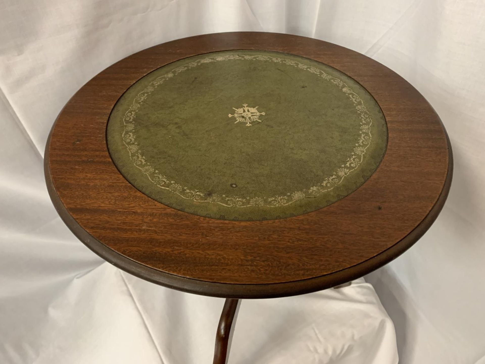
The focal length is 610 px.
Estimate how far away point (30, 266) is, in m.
1.08
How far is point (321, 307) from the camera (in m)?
1.05
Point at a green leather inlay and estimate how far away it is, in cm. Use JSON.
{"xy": [246, 141], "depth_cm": 76.6}
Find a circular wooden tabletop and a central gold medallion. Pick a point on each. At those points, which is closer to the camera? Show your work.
Circular wooden tabletop: at (268, 201), depth: about 68.3 cm
Central gold medallion: at (247, 115), depth: about 81.2 cm
Depths: 68.3 < 81.2
Closer to the camera: circular wooden tabletop
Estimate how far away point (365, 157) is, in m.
0.73
